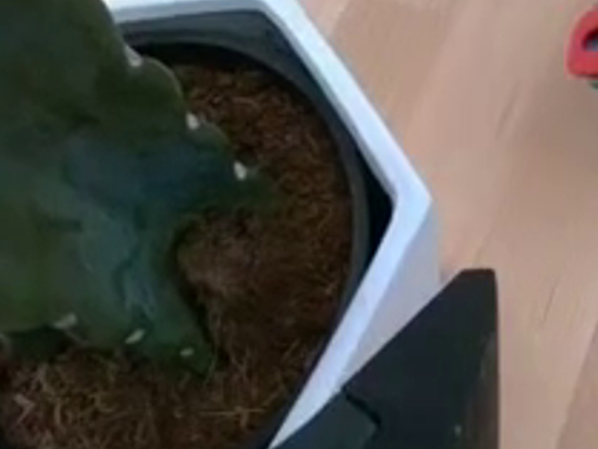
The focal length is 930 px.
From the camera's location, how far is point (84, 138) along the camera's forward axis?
0.547 ft

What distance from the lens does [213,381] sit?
215 millimetres

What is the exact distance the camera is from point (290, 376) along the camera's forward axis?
0.680 ft

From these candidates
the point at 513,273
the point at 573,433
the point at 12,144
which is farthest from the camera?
the point at 513,273

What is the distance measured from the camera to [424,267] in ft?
0.71

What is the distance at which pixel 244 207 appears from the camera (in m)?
0.22

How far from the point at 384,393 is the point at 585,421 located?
0.25 metres

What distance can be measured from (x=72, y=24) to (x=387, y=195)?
0.299ft

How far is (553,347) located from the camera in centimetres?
31.3

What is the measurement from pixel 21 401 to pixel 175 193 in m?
0.07

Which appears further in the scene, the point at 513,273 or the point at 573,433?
the point at 513,273

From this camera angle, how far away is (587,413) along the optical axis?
30.2cm

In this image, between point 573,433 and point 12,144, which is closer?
point 12,144

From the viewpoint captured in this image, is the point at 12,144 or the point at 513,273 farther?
the point at 513,273

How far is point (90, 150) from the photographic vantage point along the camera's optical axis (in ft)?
0.56

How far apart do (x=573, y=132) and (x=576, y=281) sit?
60mm

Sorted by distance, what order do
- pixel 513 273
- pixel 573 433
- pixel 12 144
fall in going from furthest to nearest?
pixel 513 273 > pixel 573 433 > pixel 12 144

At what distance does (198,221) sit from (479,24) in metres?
0.20

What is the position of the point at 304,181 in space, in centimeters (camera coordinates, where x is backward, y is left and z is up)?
(-22.5, -0.2, 1.1)

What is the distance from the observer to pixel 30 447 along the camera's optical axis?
225mm

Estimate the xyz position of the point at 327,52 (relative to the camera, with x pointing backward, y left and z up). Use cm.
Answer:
(-22.3, -0.8, 4.2)

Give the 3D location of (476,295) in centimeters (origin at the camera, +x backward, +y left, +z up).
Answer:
(-9.4, -1.9, -0.7)

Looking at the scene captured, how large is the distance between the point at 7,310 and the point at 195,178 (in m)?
0.06
